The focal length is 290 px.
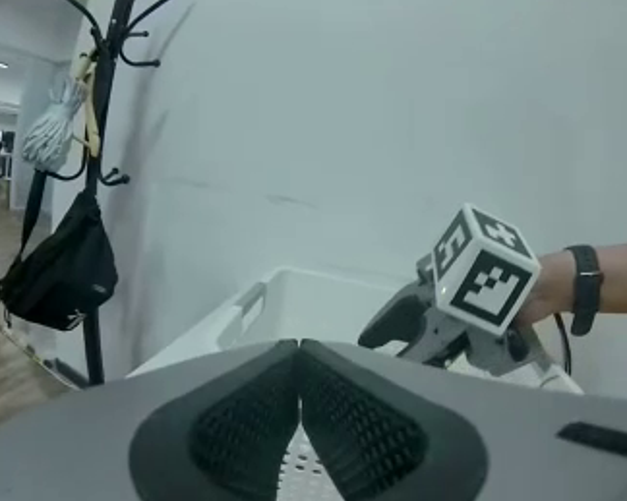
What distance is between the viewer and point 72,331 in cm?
107.4

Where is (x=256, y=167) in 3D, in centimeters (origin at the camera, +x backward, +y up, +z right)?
(-75.9, 22.4, -15.5)

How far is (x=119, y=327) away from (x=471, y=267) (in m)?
1.20

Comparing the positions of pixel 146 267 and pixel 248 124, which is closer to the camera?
pixel 248 124

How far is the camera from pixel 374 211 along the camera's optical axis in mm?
737

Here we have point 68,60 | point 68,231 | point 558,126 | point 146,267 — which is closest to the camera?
point 68,231

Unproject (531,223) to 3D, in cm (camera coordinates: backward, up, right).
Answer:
(-67.8, 5.0, 57.2)

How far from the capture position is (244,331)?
36.9cm

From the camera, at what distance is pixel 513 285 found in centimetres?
20.6

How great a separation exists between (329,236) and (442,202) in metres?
0.30

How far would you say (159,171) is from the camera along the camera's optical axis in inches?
32.06

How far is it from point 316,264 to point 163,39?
85.7cm

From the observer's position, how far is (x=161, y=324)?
946 millimetres

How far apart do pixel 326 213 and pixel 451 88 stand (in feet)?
1.51

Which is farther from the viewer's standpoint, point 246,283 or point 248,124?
point 246,283

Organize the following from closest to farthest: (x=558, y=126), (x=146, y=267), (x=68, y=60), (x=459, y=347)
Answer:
1. (x=459, y=347)
2. (x=558, y=126)
3. (x=146, y=267)
4. (x=68, y=60)

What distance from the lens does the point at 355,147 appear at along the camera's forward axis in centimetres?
70.5

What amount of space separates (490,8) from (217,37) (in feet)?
2.57

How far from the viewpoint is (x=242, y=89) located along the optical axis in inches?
28.06

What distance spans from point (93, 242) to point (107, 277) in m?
0.09

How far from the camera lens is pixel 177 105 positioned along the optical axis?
75.5 centimetres

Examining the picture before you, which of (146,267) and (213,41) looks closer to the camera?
(213,41)

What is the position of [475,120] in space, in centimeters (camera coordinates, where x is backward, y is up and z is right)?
(-63.8, 31.0, 41.3)
